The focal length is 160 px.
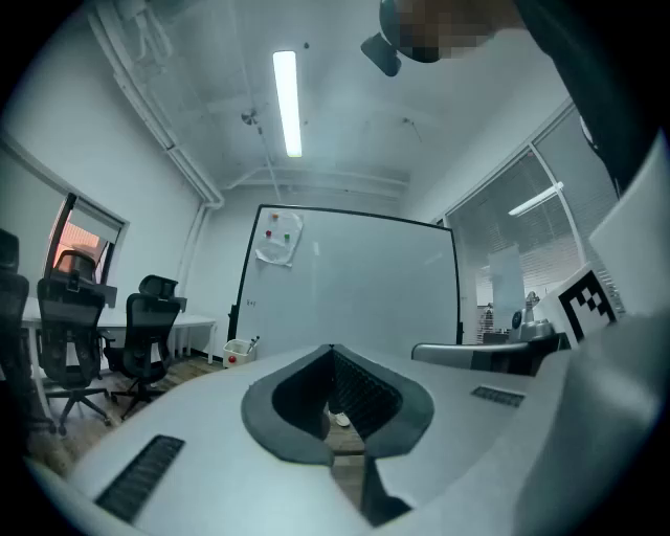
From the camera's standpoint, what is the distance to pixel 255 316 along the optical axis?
68.5cm

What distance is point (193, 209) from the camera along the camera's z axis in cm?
218.8

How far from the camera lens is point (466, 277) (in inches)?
60.52

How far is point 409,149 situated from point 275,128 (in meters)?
2.086

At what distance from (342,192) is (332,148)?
0.893 m

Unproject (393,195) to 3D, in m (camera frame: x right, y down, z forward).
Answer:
(1.222, -1.448, 2.886)

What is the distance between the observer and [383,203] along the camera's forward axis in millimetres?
2993

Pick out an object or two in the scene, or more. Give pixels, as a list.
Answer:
- ceiling strip light (284, 99)

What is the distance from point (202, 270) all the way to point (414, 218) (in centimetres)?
381.8

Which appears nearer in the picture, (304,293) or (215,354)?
(304,293)

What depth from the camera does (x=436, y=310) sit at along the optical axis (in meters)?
0.726

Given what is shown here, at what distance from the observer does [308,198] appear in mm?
2928

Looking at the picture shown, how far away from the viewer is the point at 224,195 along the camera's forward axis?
2.687 metres

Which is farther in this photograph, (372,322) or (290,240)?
(290,240)

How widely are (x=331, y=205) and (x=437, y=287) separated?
2596 mm

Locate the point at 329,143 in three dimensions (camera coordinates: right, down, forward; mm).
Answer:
(-42, -1951, 2121)

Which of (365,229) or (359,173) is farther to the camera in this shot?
(359,173)

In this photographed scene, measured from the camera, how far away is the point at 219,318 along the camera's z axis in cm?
220.9
